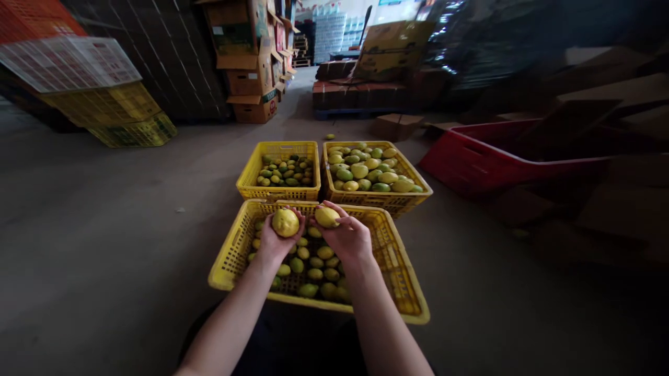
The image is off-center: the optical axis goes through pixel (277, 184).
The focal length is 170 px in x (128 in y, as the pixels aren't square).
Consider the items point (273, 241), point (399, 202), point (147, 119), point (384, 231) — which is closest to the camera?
point (273, 241)

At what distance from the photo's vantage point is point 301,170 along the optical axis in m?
0.971

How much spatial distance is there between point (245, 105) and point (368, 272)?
6.329 feet

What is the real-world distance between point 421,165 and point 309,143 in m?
0.814

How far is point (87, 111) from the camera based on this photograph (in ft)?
4.035

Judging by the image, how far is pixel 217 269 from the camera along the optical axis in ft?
1.459

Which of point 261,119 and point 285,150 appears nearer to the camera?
point 285,150

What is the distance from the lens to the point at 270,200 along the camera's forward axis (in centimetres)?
73.5

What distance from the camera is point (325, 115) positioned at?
1.727 meters

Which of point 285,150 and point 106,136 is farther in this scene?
point 106,136

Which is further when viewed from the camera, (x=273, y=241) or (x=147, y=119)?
(x=147, y=119)

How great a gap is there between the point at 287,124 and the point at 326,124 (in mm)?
404

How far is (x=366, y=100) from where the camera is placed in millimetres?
1526

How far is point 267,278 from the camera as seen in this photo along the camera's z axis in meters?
0.282

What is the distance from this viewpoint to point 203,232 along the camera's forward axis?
775 millimetres

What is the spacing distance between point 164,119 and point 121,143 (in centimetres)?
51.6

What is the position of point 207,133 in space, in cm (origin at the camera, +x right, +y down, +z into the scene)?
(-77.1, -74.7, 183.1)

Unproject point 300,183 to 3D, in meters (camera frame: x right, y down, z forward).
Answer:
(0.132, -0.002, 0.927)

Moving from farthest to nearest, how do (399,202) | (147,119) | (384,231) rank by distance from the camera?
(147,119), (399,202), (384,231)

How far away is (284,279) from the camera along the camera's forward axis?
0.611m

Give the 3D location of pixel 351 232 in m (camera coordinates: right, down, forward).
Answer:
(0.127, 0.109, 0.281)

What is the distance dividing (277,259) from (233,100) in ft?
6.230

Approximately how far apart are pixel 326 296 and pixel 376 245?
0.910 ft
